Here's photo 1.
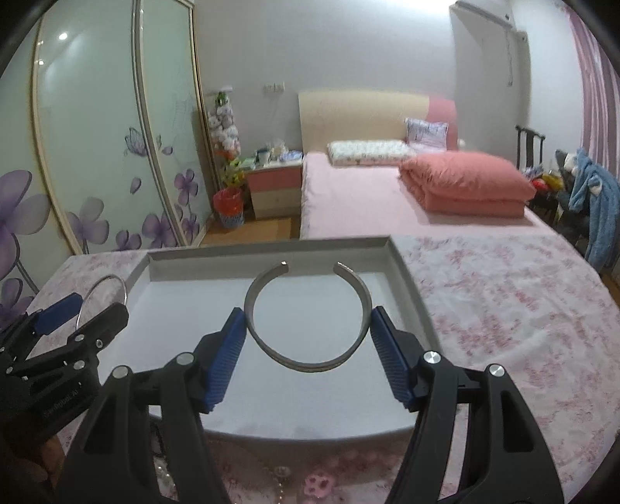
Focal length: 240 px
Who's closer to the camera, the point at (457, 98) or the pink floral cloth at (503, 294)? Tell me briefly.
The pink floral cloth at (503, 294) is nearer the lens.
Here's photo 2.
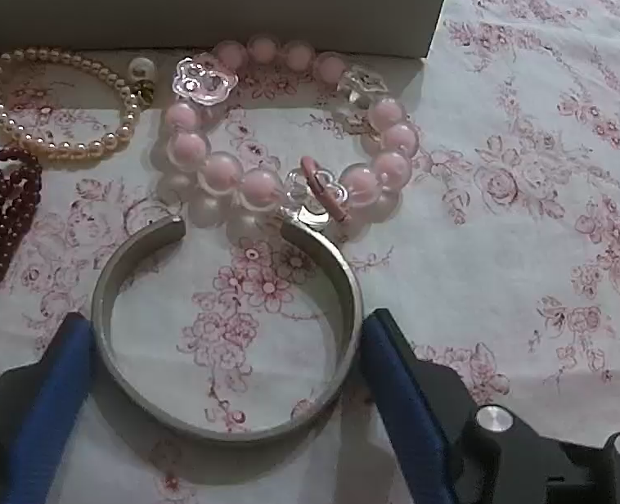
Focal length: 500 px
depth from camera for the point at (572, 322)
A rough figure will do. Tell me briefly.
Around 14 centimetres.
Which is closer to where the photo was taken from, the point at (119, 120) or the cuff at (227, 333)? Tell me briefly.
Pretty sure it's the cuff at (227, 333).
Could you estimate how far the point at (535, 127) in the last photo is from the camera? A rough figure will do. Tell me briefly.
It's 19 centimetres away.
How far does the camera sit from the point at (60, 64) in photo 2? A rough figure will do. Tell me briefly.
Somewhere near 17 centimetres.
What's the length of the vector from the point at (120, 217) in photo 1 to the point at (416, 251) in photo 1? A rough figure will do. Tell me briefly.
Around 134 centimetres, point to point.
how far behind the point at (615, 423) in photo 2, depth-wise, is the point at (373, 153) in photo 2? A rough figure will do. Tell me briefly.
4 centimetres, approximately.
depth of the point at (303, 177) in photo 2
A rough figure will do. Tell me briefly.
The camera is 16 centimetres from the point at (303, 177) in photo 2.
